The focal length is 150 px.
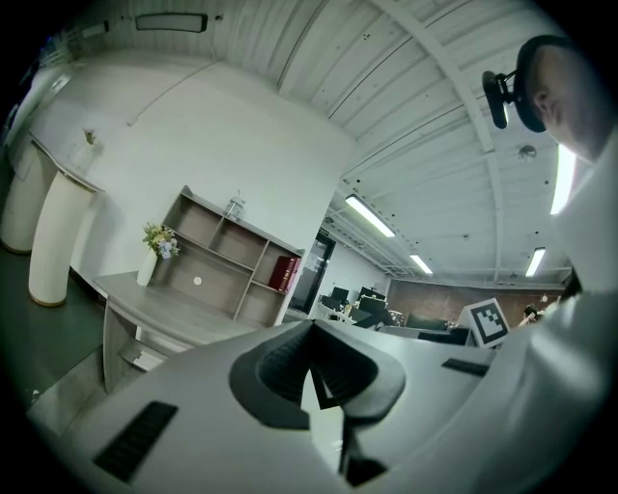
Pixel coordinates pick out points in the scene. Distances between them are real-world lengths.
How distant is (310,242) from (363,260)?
13.632ft

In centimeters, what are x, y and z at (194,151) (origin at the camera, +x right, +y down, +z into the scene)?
(-84.8, -71.4, 78.8)

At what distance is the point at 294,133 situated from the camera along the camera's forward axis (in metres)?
1.173

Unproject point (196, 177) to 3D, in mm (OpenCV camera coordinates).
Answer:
(-788, -500, 804)

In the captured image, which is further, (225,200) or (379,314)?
(225,200)

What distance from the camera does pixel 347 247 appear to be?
4560mm

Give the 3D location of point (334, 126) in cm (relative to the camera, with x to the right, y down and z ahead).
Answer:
(29.4, -144.7, 141.9)

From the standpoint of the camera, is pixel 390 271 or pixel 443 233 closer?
pixel 443 233

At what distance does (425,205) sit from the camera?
1.999m

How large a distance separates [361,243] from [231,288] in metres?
3.823

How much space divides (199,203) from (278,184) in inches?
23.34

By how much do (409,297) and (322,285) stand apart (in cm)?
335.4

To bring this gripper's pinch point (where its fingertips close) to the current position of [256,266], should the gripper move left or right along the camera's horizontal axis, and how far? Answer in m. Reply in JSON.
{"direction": "left", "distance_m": 0.331}

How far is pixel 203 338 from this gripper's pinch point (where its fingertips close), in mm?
662

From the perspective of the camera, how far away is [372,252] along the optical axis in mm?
4330

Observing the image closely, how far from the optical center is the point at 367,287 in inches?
191.96

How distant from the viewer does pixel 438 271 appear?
3.739 metres

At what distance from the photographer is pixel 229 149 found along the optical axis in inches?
35.81

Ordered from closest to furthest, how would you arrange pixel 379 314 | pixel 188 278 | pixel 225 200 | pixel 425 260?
pixel 379 314
pixel 188 278
pixel 225 200
pixel 425 260

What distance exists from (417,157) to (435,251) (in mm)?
2691

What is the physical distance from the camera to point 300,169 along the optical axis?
1.179 meters

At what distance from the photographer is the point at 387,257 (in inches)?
156.99

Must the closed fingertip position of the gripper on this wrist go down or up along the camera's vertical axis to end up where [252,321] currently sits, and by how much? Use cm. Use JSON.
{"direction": "down", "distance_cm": 45.2}

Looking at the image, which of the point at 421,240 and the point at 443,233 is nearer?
the point at 443,233

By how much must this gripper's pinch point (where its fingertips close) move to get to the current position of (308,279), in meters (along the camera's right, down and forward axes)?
(-0.043, 0.810, 3.903)

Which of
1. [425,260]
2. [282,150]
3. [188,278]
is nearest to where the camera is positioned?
[188,278]

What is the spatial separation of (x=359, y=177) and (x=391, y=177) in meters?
0.494
